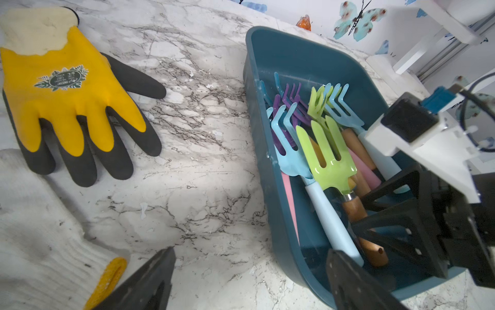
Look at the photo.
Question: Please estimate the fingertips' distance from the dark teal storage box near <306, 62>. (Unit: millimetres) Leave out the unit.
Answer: 349

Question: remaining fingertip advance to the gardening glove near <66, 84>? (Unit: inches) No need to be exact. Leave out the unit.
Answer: 5

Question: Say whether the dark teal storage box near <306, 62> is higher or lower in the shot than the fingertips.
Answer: higher

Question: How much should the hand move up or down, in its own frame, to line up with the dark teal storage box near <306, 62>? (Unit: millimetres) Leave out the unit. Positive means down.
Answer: -90

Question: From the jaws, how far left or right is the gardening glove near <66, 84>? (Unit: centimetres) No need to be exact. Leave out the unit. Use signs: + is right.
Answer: -19

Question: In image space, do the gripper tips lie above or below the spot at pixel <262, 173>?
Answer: below

